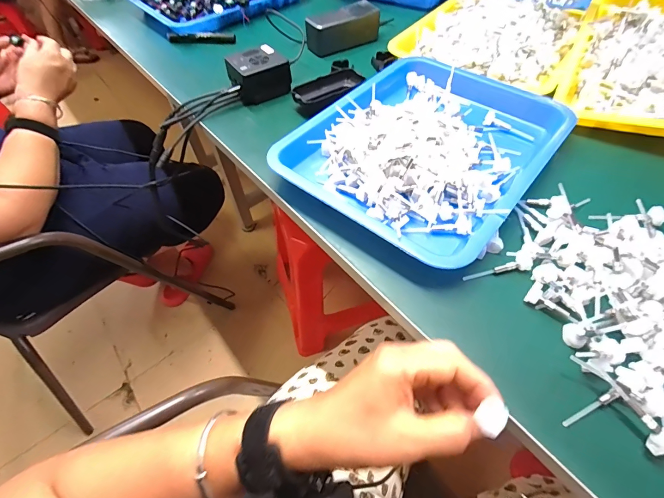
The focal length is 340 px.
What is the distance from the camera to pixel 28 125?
0.596 metres

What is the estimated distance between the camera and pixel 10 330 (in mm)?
699

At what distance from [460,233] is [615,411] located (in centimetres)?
18.7

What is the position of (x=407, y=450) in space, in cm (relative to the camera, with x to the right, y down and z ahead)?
(4.6, 12.2, 20.7)

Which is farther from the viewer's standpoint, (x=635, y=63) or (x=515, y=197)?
(x=635, y=63)

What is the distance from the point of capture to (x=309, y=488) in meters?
0.242

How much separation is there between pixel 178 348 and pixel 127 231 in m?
0.523

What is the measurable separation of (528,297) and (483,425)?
0.477 feet

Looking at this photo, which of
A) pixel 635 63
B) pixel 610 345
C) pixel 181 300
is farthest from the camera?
pixel 181 300

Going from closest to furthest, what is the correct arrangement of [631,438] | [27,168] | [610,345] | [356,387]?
[356,387] < [631,438] < [610,345] < [27,168]

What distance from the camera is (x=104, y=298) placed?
1160 millimetres

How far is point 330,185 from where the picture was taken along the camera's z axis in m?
0.396

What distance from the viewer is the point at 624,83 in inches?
18.09

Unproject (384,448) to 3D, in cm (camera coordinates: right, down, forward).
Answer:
(3.2, 12.0, 20.6)

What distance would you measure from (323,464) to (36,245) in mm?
614

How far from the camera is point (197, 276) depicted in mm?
1272

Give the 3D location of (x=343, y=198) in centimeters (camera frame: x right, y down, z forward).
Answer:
(1.3, -5.7, 38.9)

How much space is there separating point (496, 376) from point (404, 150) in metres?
0.237

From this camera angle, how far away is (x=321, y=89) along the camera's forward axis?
1.705 feet

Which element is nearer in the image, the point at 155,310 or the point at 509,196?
the point at 509,196

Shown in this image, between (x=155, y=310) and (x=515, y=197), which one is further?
(x=155, y=310)

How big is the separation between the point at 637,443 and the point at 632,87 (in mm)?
449

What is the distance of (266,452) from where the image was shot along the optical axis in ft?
0.732
